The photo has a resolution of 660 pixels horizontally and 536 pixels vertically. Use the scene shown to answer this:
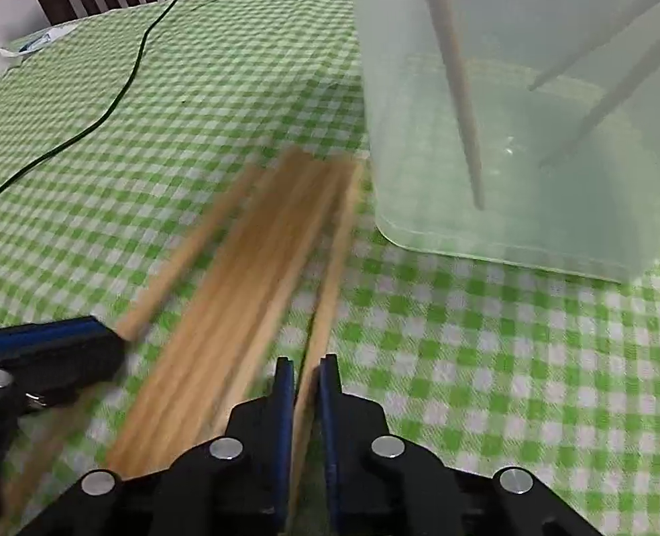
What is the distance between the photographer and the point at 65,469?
0.372ft

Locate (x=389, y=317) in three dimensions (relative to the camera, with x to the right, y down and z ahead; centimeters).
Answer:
(2.1, 1.7, 14.5)

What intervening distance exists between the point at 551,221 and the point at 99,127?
0.915 ft

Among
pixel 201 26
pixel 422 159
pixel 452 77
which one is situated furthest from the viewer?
pixel 201 26

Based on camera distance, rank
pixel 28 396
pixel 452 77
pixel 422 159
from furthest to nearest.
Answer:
pixel 422 159
pixel 452 77
pixel 28 396

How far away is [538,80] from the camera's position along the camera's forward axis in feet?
0.308

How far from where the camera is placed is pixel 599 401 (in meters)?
0.117

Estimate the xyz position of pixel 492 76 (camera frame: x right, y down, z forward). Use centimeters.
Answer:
(4.5, -5.2, 9.9)

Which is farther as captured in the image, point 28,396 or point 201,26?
point 201,26

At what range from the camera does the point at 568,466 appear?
105mm

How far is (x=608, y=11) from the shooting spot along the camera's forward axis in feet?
0.226

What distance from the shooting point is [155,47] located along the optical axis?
32.6cm

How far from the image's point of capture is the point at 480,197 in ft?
0.439

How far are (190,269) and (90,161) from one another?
0.128 m

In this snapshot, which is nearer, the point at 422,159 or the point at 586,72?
the point at 586,72

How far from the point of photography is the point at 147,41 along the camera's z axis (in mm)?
343

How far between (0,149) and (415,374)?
1.165 feet

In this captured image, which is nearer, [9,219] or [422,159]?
[422,159]

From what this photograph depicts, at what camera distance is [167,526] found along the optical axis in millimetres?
55

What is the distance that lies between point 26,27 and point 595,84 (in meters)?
0.979

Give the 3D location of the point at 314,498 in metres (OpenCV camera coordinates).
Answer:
(-0.004, 0.068, 0.109)

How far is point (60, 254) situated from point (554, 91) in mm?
218

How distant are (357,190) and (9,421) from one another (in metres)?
0.159
